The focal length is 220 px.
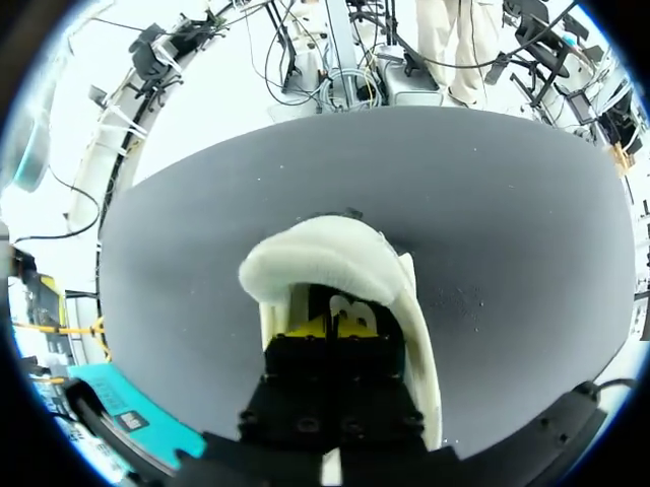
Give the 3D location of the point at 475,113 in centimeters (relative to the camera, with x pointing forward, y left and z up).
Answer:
(16.7, -16.5, 14.2)

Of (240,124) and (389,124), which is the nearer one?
(389,124)

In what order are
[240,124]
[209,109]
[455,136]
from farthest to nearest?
[209,109] > [240,124] > [455,136]

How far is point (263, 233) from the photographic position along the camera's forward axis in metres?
0.19

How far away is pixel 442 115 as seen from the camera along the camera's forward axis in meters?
0.17

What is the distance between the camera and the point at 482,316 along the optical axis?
0.448 feet

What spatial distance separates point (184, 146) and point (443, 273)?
1.98 meters

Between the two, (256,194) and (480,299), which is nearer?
(480,299)

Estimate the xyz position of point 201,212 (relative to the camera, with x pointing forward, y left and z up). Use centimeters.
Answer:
(21.2, 14.6, 3.0)

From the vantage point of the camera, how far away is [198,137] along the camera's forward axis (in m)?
1.36

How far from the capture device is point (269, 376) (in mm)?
65

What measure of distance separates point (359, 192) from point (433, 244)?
0.07 meters

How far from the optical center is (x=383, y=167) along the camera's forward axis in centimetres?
17.7

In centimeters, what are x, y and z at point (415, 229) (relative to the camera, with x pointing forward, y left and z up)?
(16.2, -6.9, 0.8)

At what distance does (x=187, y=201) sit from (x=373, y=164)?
22.1 cm

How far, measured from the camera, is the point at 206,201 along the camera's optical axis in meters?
0.21

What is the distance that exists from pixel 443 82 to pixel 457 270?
122.5cm

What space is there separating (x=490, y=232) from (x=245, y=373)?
0.26 m

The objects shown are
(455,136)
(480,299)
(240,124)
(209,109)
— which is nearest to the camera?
(480,299)

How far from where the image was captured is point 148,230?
23.6 cm

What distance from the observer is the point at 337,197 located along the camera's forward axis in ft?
0.59

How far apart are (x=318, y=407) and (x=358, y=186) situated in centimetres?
16.2

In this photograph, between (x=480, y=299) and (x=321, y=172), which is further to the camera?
(x=321, y=172)
